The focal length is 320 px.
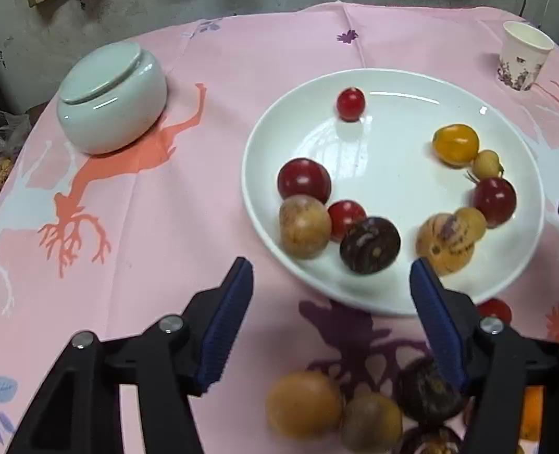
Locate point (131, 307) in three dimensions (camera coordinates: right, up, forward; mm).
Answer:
(-116, -66, 227)

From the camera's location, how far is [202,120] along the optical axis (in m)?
0.320

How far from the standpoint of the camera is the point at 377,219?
0.196m

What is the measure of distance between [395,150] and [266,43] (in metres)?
0.247

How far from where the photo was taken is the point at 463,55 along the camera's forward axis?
0.342m

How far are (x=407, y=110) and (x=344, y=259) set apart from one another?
0.188 meters

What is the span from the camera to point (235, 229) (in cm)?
25.1

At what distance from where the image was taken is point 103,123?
0.281 m

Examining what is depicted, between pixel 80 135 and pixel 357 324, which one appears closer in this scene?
pixel 357 324

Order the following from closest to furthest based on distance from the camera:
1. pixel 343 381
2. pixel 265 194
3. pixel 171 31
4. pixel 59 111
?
1. pixel 343 381
2. pixel 265 194
3. pixel 59 111
4. pixel 171 31

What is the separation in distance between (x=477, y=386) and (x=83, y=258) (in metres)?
0.294

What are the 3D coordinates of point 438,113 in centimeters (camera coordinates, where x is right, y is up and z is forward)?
(16.2, 11.5, 28.5)

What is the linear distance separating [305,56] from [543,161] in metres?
0.312

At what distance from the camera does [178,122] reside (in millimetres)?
327

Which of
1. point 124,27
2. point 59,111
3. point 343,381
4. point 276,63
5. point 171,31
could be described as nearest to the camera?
point 343,381

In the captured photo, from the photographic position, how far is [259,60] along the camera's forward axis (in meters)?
0.365

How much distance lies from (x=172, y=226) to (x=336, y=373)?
16.9 centimetres

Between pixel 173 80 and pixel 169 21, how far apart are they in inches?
26.01

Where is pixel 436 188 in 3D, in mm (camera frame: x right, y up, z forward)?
(134, 30, 249)

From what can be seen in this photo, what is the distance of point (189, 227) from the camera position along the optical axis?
0.841 feet

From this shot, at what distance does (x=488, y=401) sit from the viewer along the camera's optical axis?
49mm

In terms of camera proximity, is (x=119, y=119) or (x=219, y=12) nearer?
(x=119, y=119)

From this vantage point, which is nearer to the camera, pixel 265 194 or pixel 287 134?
pixel 265 194
